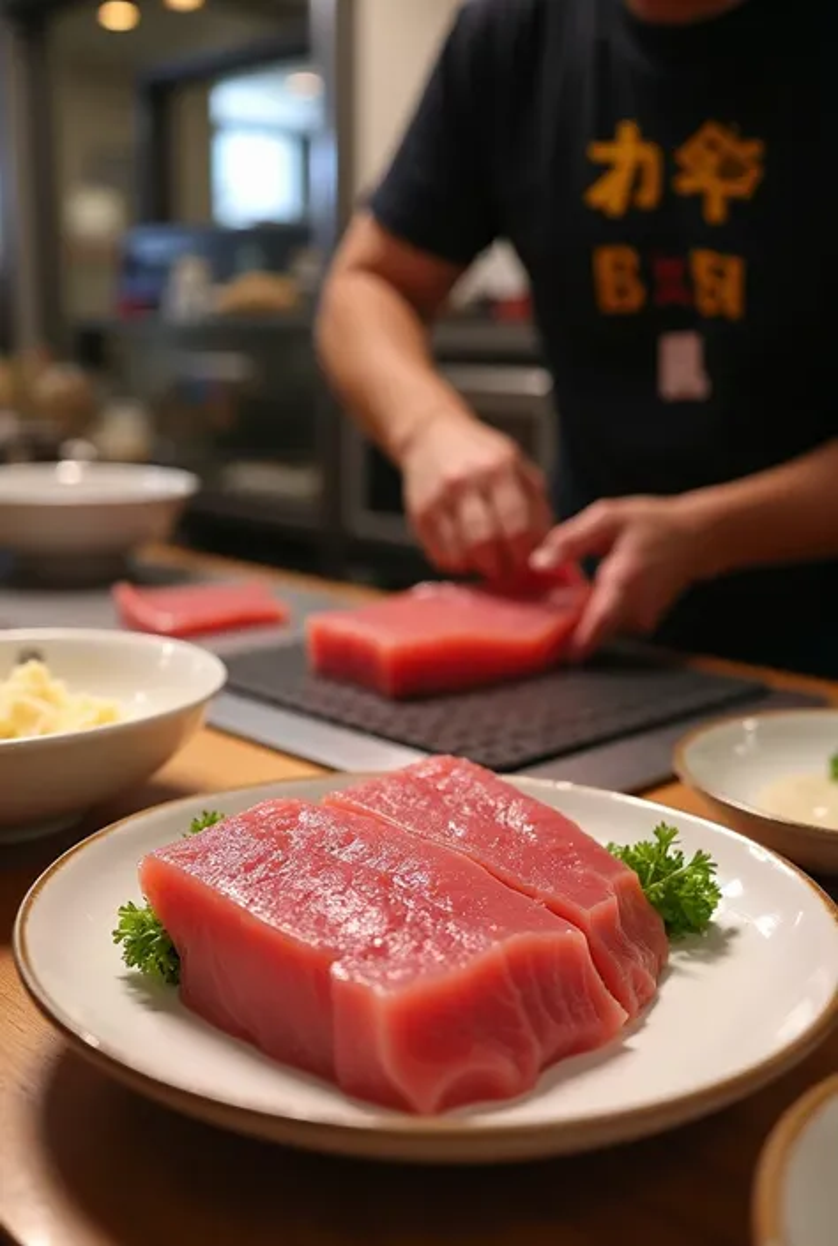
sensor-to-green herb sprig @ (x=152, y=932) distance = 63.6 centimetres.
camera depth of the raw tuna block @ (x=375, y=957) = 60.5 centimetres.
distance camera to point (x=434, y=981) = 59.5 centimetres.
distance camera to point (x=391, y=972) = 59.8 centimetres.
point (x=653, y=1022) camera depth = 62.4 centimetres.
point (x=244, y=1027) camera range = 61.4 centimetres.
